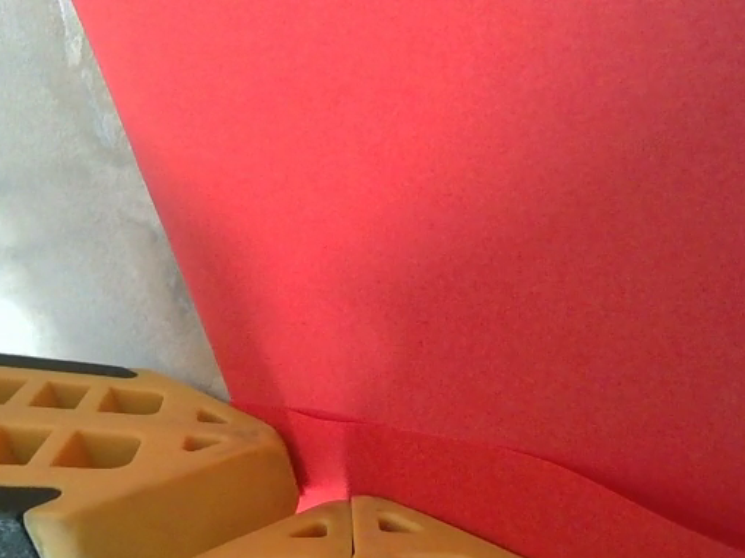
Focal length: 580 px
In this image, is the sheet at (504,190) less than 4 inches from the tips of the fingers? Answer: Yes
